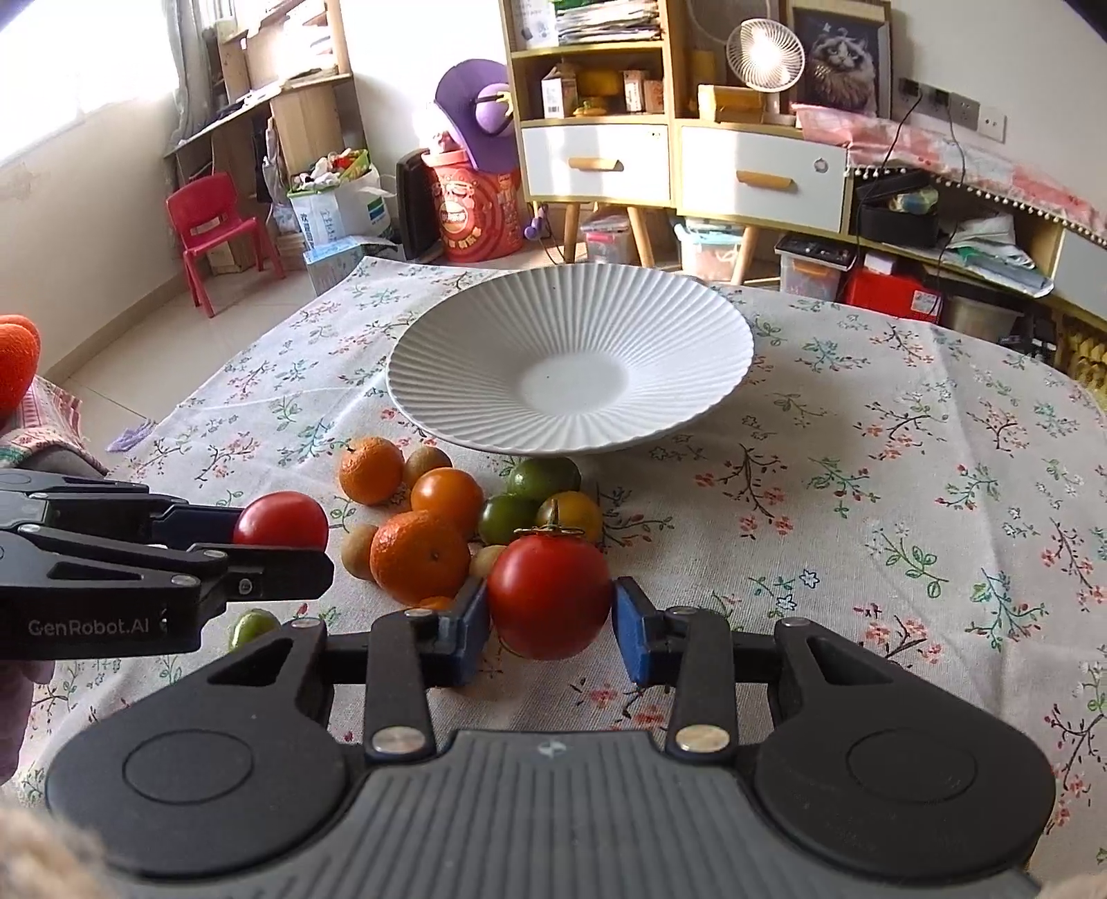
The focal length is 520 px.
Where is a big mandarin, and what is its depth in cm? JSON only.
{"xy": [416, 554], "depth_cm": 19.3}
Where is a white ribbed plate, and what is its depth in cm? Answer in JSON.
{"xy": [555, 360], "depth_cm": 33.0}
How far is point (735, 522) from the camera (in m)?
0.224
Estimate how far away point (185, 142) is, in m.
1.423
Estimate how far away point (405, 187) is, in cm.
122.7
